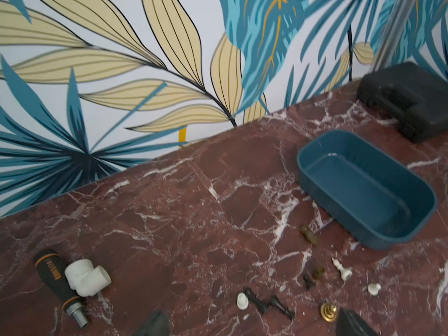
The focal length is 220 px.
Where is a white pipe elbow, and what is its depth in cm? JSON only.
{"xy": [88, 279], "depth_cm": 35.3}
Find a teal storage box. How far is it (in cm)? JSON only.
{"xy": [379, 200], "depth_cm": 46.3}
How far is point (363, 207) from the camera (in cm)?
45.5
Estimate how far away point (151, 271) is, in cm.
39.2
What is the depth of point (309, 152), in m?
0.490
